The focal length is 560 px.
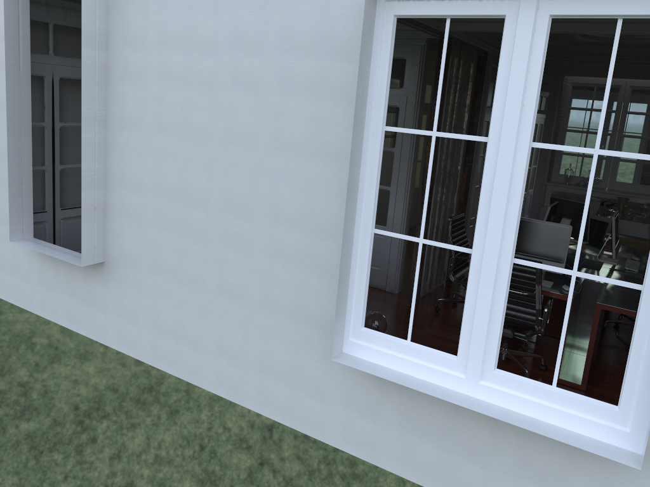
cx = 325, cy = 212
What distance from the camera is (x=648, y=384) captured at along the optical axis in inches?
93.8

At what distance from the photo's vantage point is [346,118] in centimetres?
313

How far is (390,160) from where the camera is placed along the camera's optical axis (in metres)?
6.18

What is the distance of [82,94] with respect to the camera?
398 cm

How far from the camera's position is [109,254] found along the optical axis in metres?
4.36

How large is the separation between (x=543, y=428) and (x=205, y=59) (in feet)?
9.34

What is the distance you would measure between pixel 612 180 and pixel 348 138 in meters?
5.95

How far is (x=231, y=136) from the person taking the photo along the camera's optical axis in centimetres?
358

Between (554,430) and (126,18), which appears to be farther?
(126,18)

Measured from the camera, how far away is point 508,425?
2864 mm

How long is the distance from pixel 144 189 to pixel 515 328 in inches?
149

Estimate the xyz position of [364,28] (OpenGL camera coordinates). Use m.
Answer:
(0.19, 0.90, -2.75)

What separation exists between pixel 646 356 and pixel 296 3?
2499 millimetres

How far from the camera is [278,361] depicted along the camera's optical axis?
3608 millimetres

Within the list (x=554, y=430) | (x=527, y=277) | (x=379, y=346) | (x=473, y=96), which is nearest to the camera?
(x=554, y=430)

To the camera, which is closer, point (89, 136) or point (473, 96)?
point (89, 136)

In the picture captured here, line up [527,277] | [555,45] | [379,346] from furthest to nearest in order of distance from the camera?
[555,45] > [527,277] > [379,346]

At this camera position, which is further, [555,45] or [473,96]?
[555,45]

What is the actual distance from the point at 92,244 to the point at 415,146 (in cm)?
339

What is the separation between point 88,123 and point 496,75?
5124 millimetres

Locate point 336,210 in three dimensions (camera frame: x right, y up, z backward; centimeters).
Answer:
(6, 1, -324)

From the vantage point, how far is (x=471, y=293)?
275 cm

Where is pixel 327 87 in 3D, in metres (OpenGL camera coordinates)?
(0.02, 0.70, -3.17)
